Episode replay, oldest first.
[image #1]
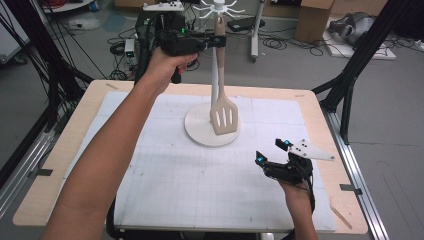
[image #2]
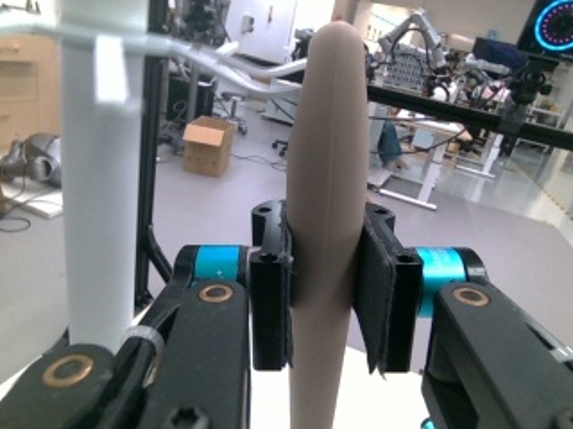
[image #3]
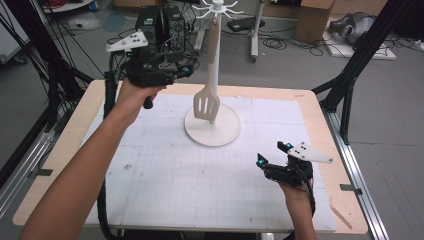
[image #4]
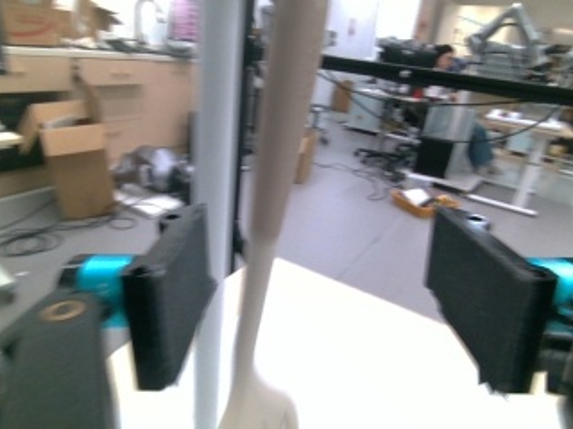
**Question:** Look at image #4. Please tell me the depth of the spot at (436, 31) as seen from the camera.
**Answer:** 4.99 meters

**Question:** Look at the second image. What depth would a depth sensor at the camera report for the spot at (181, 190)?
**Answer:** 2.66 meters

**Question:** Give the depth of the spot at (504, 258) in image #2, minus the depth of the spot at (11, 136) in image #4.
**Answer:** 1.56 meters

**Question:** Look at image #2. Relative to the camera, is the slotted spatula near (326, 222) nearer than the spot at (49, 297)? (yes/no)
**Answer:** yes

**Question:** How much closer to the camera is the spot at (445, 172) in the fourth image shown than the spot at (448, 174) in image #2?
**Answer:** 1.27 meters

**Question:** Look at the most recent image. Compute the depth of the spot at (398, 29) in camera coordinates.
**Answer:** 5.28 meters

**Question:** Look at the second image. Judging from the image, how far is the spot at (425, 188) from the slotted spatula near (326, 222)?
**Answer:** 3.68 meters

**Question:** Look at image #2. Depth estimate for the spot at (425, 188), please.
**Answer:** 3.55 meters

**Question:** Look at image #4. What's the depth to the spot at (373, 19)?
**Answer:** 5.40 meters

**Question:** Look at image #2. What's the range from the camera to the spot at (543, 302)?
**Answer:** 2.34 meters

